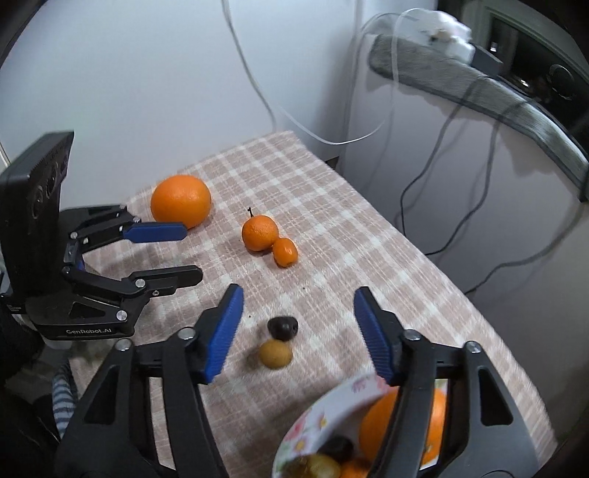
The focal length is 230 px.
Suppose the image is cut down the middle and the two halves trade places. Would the big orange at (180, 200) then sit in the left-hand half? No.
The dark plum at (282, 327) is not as close as the big orange at (180, 200) to which side edge of the photo, right or left? Left.
